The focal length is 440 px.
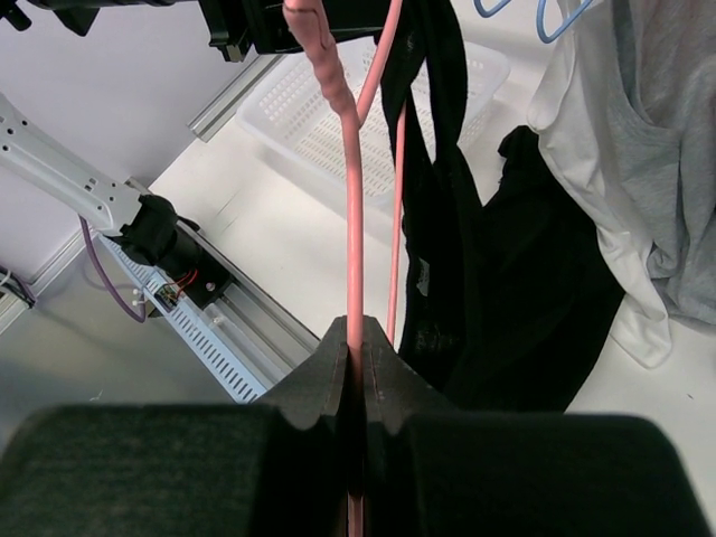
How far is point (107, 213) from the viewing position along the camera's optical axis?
1.784ft

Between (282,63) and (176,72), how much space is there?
0.27 metres

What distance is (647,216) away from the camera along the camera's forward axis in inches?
16.40

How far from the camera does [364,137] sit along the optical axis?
2.291 feet

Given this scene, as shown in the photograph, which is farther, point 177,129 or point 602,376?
point 177,129

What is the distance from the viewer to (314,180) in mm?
696

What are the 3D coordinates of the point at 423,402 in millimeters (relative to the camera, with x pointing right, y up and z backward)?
(11, -23, -77)

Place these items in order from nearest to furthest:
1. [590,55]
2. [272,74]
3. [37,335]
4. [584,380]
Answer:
1. [590,55]
2. [584,380]
3. [272,74]
4. [37,335]

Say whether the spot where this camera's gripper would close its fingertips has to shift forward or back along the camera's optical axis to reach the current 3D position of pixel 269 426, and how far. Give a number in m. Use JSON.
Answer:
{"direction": "back", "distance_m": 0.116}

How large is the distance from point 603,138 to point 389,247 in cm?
28.3

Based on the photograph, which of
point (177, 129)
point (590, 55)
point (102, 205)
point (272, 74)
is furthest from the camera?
point (177, 129)

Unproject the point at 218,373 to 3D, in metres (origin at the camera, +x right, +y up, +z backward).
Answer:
(-0.191, -0.134, -0.592)

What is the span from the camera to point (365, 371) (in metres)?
0.10

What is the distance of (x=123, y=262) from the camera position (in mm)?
768

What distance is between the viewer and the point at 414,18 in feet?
0.73

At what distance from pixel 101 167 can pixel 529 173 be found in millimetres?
761

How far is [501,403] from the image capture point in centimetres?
43.5

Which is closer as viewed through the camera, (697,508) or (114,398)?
(697,508)

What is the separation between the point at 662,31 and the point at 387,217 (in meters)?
0.35

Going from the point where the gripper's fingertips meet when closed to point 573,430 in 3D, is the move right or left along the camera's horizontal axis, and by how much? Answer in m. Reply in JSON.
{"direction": "right", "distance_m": 0.017}

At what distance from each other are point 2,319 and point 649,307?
102.3 centimetres

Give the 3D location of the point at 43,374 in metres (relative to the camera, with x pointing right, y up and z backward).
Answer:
(-0.524, -0.166, -0.715)

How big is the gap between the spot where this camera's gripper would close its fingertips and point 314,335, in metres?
0.43

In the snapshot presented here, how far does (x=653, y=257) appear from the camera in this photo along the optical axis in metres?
0.43

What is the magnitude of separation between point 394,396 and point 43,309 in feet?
3.04

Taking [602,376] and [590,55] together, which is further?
[602,376]

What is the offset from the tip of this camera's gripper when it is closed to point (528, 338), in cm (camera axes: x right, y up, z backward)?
(17.6, -4.9, -30.0)
